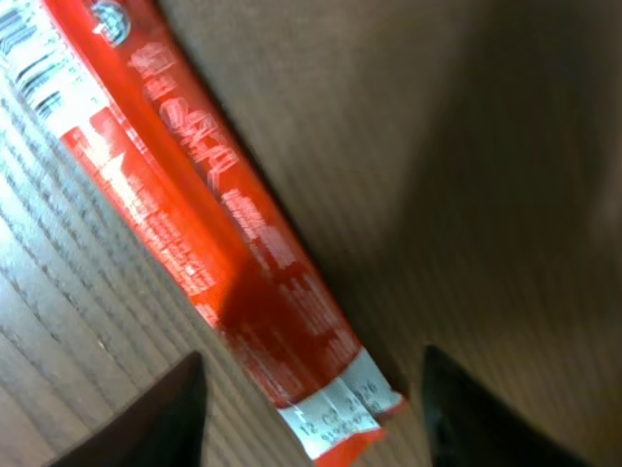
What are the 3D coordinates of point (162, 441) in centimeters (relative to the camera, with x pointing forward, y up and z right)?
(6.3, -3.1, -2.2)

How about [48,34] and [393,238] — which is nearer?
[48,34]

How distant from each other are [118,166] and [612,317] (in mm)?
154

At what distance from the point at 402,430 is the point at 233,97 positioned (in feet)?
0.373

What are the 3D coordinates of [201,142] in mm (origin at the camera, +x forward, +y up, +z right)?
(90, 20, -24)

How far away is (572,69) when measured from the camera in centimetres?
10.8

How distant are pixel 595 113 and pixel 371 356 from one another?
91 mm

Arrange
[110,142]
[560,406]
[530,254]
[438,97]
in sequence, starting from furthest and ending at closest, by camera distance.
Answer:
[560,406]
[530,254]
[438,97]
[110,142]

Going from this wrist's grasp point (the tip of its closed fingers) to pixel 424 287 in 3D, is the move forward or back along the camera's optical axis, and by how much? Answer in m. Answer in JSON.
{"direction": "forward", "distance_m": 0.026}

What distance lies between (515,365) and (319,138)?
0.099 meters

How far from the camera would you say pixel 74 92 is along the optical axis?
0.079 meters

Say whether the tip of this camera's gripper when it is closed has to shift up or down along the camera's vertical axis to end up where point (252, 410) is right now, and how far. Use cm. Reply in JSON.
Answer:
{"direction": "down", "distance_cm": 1.8}

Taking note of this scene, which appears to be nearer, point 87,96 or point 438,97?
point 87,96

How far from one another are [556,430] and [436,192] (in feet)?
0.348

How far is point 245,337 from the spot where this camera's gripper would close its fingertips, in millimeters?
19

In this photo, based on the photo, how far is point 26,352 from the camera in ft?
0.343

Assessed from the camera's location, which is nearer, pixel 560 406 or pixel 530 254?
pixel 530 254

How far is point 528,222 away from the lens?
0.395ft

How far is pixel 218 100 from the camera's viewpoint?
9.4 centimetres

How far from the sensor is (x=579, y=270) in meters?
0.130

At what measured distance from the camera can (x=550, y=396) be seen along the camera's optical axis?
0.145 metres

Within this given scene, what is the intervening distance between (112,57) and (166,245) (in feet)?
0.129

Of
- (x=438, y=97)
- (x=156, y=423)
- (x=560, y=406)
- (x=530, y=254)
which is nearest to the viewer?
(x=156, y=423)

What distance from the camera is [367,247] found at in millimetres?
113

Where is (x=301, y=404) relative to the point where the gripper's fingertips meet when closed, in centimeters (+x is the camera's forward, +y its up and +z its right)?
(1.6, -1.0, -0.1)

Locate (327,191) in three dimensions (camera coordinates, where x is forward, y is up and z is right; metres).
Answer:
(0.106, 0.011, 0.004)

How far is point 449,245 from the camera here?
0.387ft
